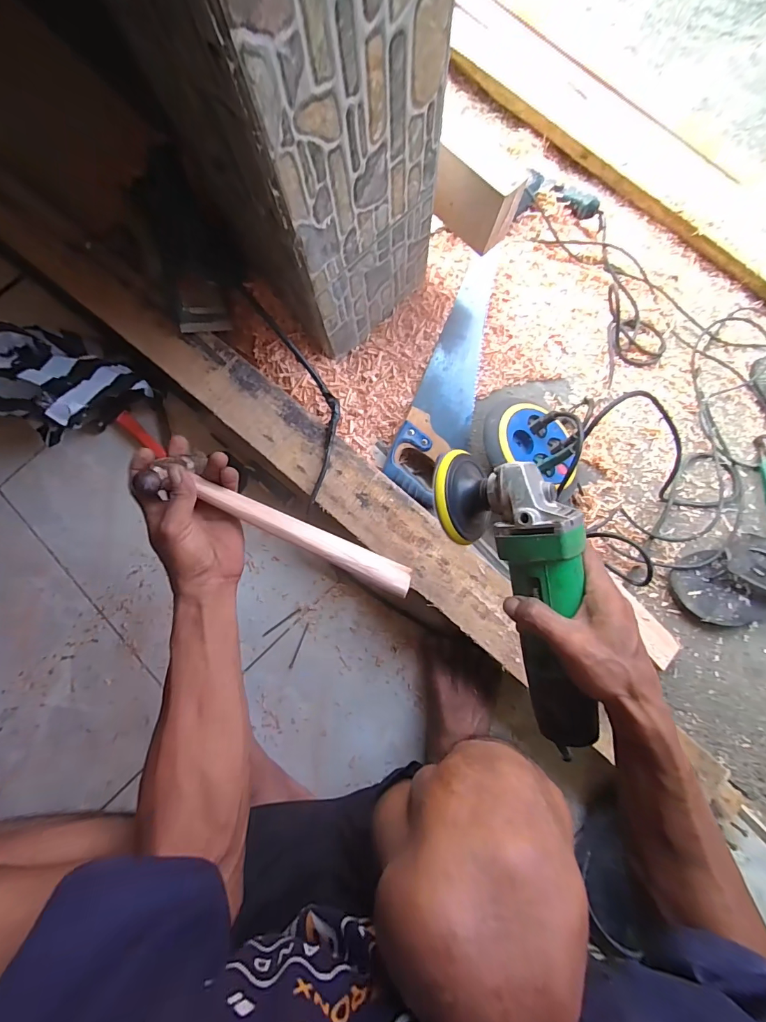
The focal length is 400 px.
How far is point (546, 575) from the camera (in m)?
0.318
